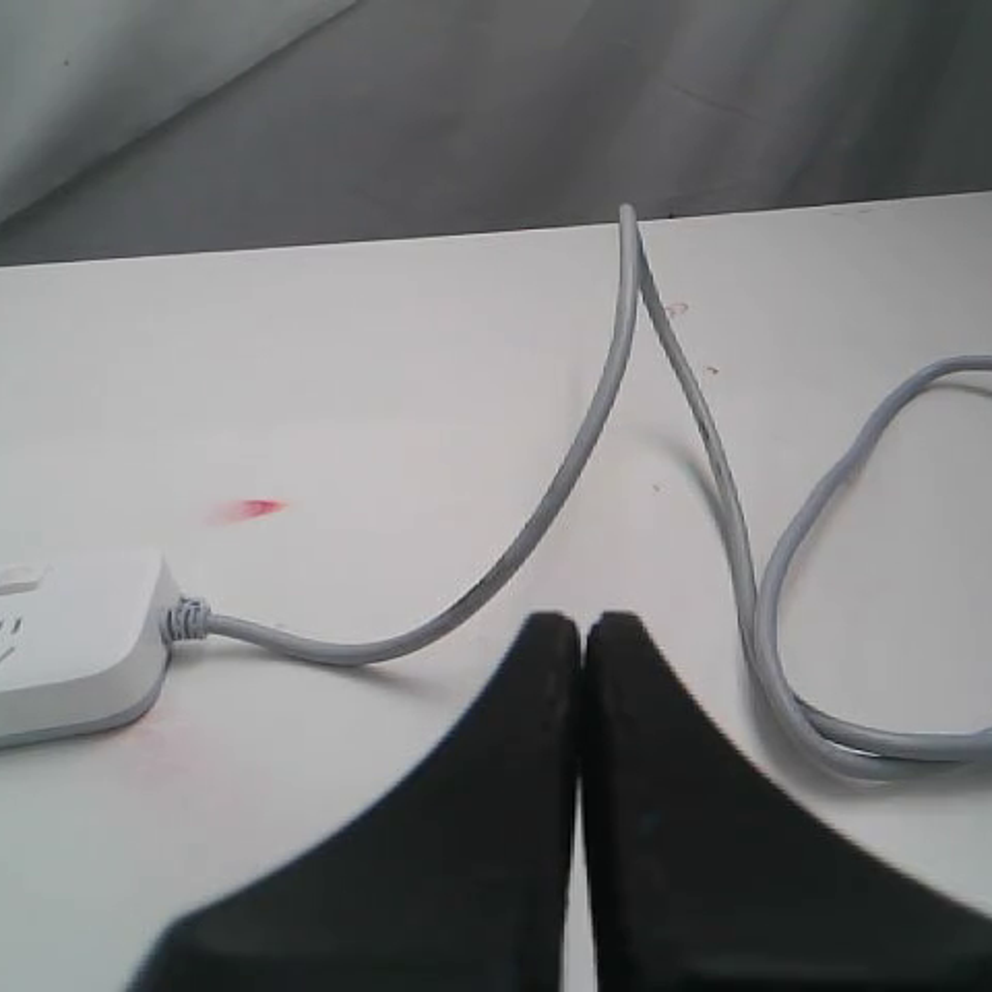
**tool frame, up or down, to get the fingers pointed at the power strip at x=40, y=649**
Down

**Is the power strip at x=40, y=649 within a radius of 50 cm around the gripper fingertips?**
Yes

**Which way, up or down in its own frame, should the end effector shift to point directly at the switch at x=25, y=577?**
Down

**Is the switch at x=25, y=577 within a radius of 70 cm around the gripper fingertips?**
Yes

